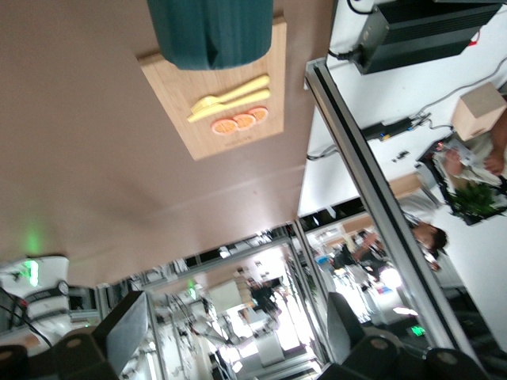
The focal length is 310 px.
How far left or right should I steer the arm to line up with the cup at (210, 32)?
About 15 millimeters to the left.
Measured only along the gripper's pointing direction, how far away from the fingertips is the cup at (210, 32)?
Roughly 15 millimeters.
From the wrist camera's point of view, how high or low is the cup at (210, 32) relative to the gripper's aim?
That's 149 millimeters up, gripper frame.
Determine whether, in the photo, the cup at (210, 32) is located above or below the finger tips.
In the photo, the cup at (210, 32) is above the finger tips.
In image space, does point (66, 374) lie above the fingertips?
No.
